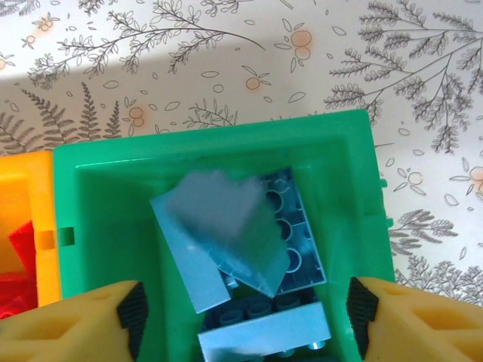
Is the gripper more to the left than the green container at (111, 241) is?
1: No
2: Yes
1
how far is the blue lego brick at (252, 327) away from the gripper tips
1: 9.1 cm
2: 6.2 cm
3: 13.2 cm
2
Along the gripper's pointing direction, would the green container lie beyond a 8 cm advance?
1: Yes
2: No
2
